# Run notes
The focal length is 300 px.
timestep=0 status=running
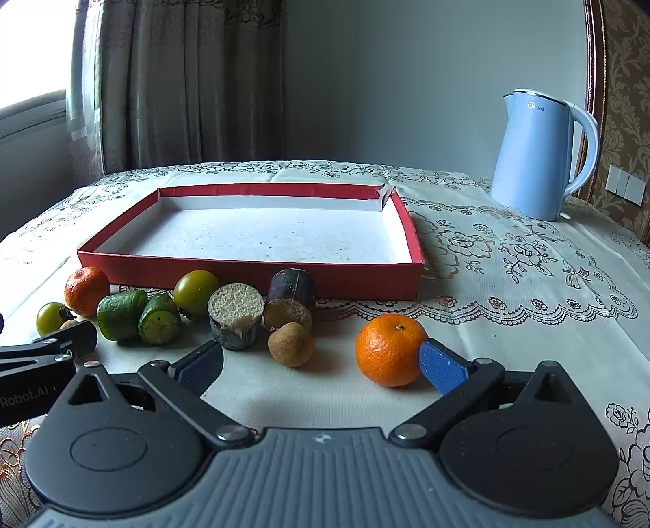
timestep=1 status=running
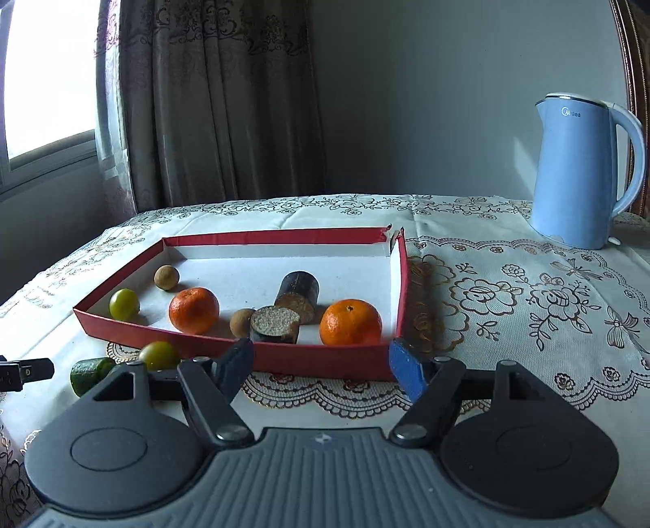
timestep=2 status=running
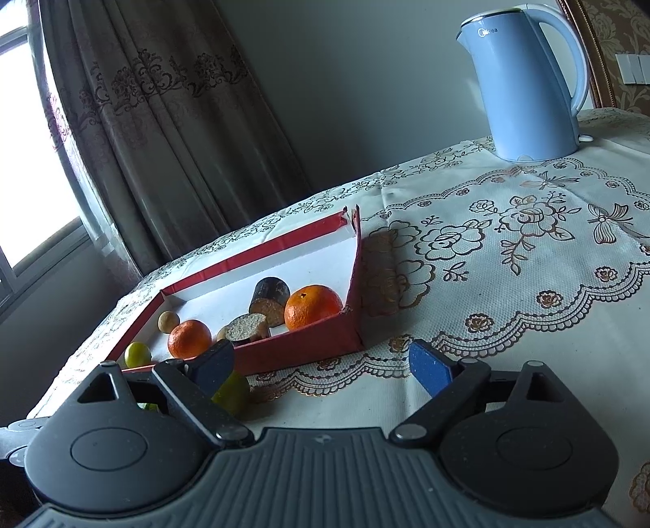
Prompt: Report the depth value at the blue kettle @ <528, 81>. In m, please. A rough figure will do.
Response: Somewhere near 0.28 m.

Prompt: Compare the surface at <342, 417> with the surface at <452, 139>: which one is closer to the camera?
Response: It looks like the surface at <342, 417> is nearer.

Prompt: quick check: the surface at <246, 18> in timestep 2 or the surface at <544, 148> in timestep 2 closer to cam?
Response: It looks like the surface at <544, 148> in timestep 2 is nearer.

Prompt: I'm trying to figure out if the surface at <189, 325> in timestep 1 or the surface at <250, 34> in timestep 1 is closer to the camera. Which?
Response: It looks like the surface at <189, 325> in timestep 1 is nearer.

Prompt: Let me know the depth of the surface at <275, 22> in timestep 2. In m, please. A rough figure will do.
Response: The camera is 0.96 m from the surface at <275, 22> in timestep 2.

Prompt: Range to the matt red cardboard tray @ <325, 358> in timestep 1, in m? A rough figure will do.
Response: Estimated at 0.18 m.

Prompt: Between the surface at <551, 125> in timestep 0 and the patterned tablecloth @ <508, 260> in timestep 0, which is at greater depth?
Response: I'd go with the surface at <551, 125> in timestep 0.

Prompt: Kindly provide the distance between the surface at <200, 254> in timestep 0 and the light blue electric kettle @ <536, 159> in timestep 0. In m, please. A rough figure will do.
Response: About 0.54 m.

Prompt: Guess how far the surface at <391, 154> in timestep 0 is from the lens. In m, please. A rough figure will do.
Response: Close to 1.12 m.

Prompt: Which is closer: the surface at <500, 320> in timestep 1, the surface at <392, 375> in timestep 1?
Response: It looks like the surface at <392, 375> in timestep 1 is nearer.

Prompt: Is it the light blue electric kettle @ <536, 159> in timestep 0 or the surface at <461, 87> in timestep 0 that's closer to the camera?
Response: The light blue electric kettle @ <536, 159> in timestep 0 is the nearer one.

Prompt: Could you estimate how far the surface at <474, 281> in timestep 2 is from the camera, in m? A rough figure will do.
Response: It's roughly 0.20 m from the lens.

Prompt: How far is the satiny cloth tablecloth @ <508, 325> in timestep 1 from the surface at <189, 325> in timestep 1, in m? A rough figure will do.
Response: About 0.27 m.

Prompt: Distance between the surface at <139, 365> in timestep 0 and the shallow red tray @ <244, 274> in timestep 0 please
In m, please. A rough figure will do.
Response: About 0.10 m.

